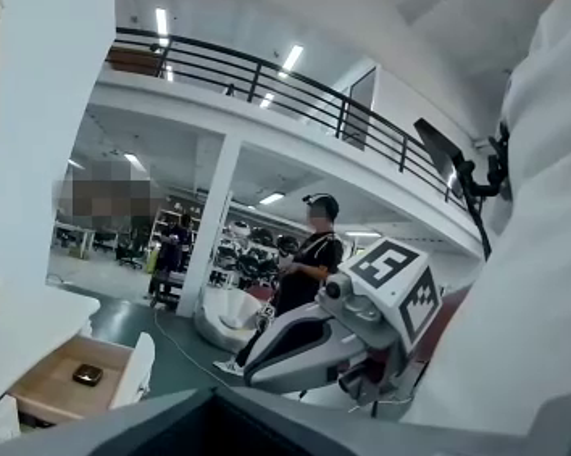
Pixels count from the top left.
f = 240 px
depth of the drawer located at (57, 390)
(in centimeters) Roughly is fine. The scene depth at the drawer located at (57, 390) is 32 cm.
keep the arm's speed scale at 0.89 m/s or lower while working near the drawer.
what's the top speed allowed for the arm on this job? 0.89 m/s
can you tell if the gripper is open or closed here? it's hard to tell from this view, since the gripper's jaws aren't clearly visible.
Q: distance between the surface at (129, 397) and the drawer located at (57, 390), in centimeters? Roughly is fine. As the crow flies, the surface at (129, 397) to the drawer located at (57, 390) is 21 cm.
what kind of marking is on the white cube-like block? black and white square fiducial-style markers
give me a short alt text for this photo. a wide-angle view of a workshop with an open drawer, a robotic device and people under a railed balcony.
